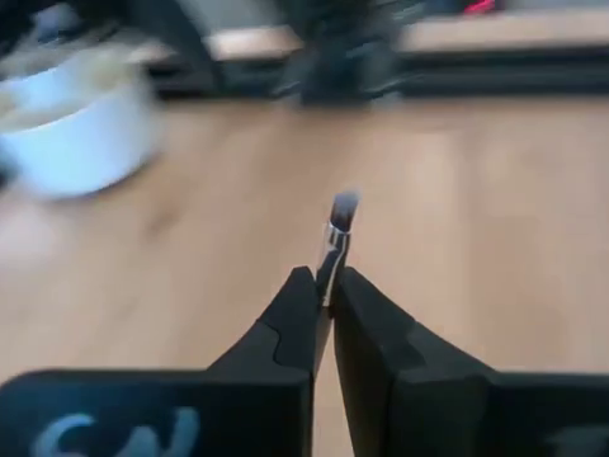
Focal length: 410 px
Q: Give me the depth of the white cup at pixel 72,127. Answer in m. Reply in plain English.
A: The distance between the lens and the white cup at pixel 72,127 is 0.334 meters.
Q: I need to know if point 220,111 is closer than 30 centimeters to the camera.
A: no
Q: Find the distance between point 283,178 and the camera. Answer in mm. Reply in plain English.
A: The camera is separated from point 283,178 by 393 millimeters.
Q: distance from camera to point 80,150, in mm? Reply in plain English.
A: Seen from the camera, point 80,150 lies at a depth of 348 millimeters.
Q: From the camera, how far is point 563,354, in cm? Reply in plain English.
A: In this image, the depth of point 563,354 is roughly 25.2 centimeters.
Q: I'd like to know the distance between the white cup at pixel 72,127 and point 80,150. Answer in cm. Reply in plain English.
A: Going straight from the white cup at pixel 72,127 to point 80,150 covers 2.2 centimeters.
